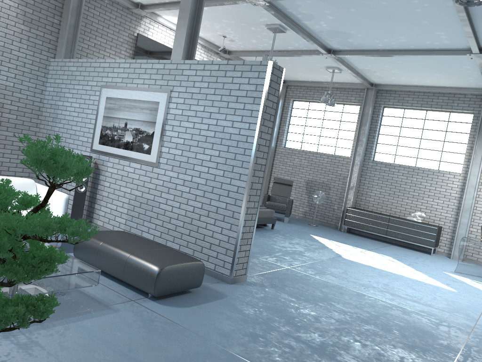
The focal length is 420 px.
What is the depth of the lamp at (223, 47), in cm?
927.8
